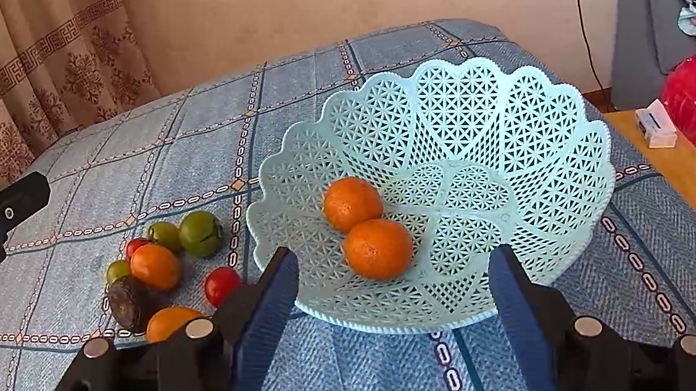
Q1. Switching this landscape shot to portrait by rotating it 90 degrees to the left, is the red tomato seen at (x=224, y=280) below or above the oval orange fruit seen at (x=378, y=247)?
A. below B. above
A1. A.

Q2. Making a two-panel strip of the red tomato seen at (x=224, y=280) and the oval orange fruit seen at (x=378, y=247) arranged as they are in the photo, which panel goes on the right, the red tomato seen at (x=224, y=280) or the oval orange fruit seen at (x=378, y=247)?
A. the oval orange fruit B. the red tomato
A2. A.

